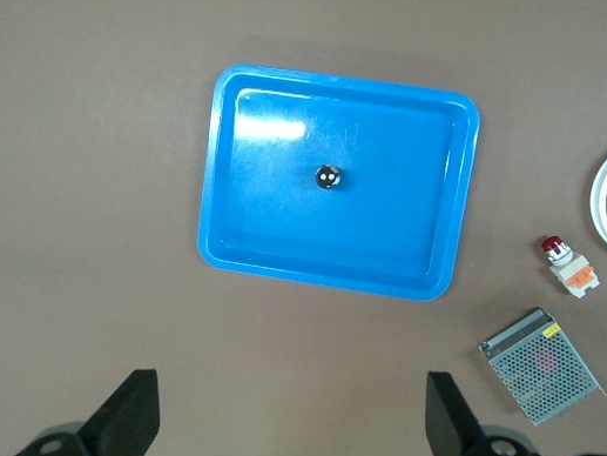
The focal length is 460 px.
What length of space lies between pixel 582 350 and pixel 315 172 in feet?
1.432

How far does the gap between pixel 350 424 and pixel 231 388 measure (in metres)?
0.178

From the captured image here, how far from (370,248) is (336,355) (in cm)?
15.9

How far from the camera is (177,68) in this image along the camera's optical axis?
606 mm

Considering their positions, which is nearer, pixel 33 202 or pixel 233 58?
pixel 233 58

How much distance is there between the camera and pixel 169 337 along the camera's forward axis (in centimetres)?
65.8

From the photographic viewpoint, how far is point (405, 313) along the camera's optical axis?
619 millimetres

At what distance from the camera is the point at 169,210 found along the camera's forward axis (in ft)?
2.075

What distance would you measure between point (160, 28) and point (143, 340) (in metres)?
0.430

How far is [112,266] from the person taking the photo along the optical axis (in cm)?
65.2

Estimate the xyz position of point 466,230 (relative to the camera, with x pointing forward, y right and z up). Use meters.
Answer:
(0.596, 0.217, -0.004)

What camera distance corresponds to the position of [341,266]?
61.4cm

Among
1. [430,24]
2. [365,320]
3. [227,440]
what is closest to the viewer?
[430,24]

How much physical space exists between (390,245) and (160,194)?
321 mm

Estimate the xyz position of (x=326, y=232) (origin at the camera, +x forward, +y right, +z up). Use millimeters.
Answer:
(614, 32, -5)

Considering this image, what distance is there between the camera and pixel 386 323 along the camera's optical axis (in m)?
0.623

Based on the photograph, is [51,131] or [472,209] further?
[51,131]

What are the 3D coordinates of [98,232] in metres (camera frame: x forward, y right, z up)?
(0.647, -0.288, -0.006)

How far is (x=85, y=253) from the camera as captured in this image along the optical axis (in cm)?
65.3

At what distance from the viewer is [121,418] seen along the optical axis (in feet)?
0.410

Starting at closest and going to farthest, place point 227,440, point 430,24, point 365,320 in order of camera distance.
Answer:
1. point 430,24
2. point 365,320
3. point 227,440

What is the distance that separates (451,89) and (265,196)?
27.8 cm
